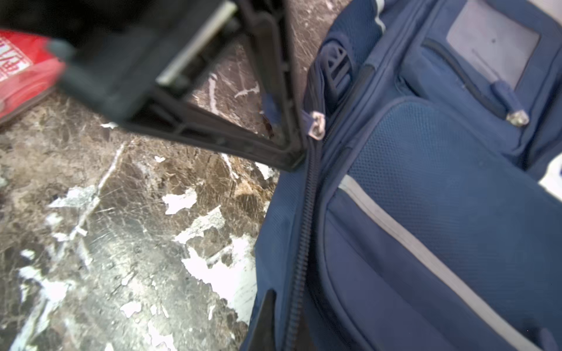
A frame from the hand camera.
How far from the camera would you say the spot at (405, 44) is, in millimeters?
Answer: About 163 mm
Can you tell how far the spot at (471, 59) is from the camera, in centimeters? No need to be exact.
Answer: About 17 cm
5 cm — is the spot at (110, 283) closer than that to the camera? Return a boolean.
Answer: False
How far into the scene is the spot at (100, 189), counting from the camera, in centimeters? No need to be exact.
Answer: About 14 cm
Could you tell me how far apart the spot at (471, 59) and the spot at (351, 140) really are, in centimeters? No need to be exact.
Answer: About 14 cm
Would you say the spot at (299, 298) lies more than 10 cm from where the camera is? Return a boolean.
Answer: False
